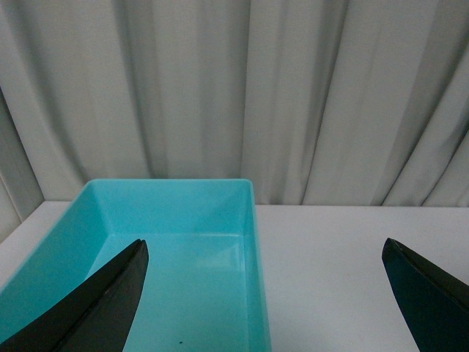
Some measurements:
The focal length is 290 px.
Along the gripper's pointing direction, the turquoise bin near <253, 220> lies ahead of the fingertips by twenty centimetres.
